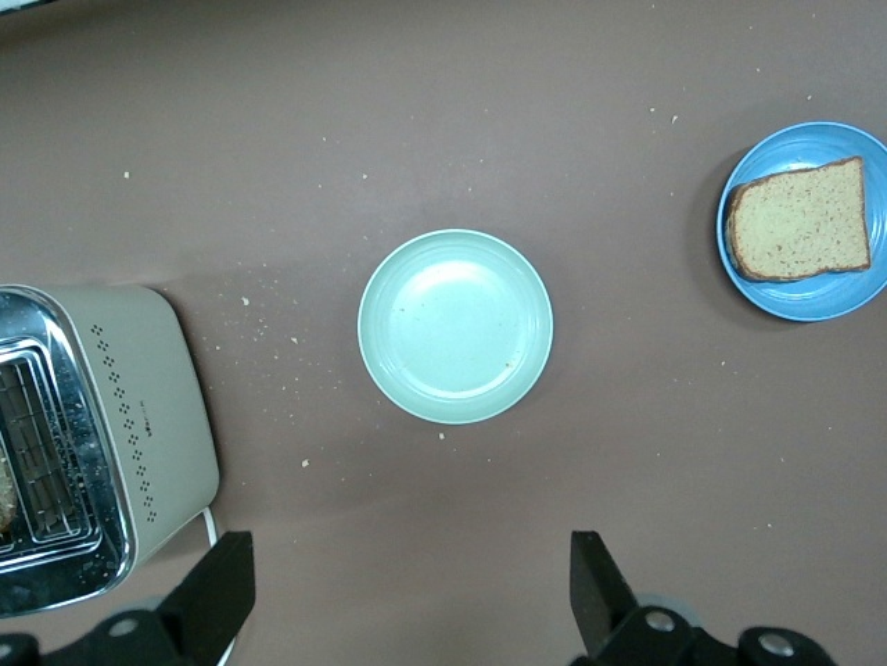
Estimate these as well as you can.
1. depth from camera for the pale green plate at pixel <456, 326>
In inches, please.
Maybe 22.0 inches.
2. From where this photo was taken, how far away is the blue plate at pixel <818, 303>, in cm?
Approximately 55.3 centimeters.
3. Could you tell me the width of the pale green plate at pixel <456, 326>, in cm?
roughly 20.0 centimeters
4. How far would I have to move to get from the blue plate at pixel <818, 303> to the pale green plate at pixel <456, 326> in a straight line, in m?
About 0.377 meters apart.
